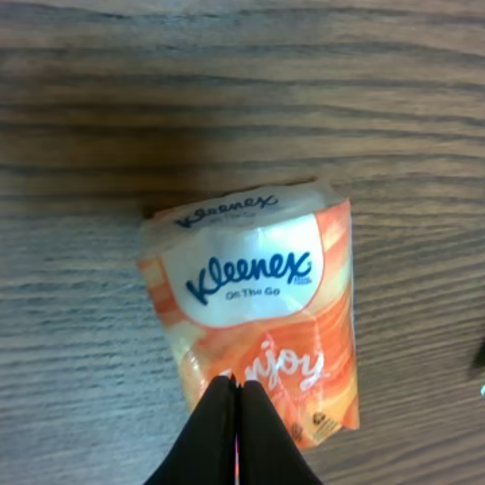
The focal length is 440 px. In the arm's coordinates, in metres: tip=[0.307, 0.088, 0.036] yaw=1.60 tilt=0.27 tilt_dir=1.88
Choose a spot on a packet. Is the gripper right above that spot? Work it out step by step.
Packet: pixel (247, 262)
Going straight down, the gripper lands at: (203, 309)
Error right in the picture ~ 0.005 m
Error up in the picture ~ 0.028 m
Picture right, in the arm's axes = (cos(yaw), sin(yaw)) = (cos(1.60), sin(1.60)) = (-0.029, 1.000)
Picture up, in the arm's axes = (-sin(yaw), cos(yaw)) = (-1.000, -0.029)
Move = error right * picture right + error up * picture up = 0.005 * (-0.029, 1.000) + 0.028 * (-1.000, -0.029) = (-0.028, 0.004) m
Goal = tip + move = (0.307, 0.088) + (-0.028, 0.004) = (0.279, 0.092) m
Distance to move = sqrt((-0.028)**2 + 0.004**2) = 0.028 m
Lined up (within 0.02 m)? 0.028 >= 0.02, so no
